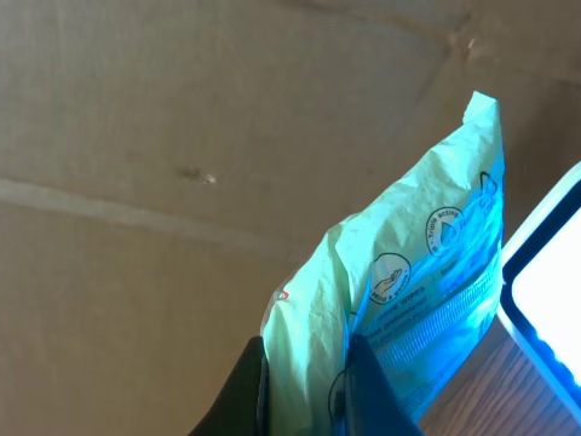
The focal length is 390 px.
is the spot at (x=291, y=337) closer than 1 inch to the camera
No
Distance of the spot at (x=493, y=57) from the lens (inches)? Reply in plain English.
In camera coordinates, the spot at (x=493, y=57) has a depth of 7.2 inches.
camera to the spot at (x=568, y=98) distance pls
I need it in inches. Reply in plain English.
The camera's distance to the spot at (x=568, y=98) comes out to 7.6 inches.
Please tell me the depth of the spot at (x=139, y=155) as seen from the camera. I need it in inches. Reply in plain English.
Measured from the camera, the spot at (x=139, y=155) is 8.5 inches away.
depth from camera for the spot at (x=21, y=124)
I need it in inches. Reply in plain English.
The depth at the spot at (x=21, y=124) is 8.2 inches.
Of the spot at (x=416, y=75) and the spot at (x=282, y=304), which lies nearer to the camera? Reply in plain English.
Of the spot at (x=416, y=75) and the spot at (x=282, y=304), the camera is closer to the spot at (x=282, y=304).
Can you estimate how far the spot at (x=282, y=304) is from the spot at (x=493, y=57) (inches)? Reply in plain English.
The actual distance between the spot at (x=493, y=57) and the spot at (x=282, y=304) is close to 6.6 inches.
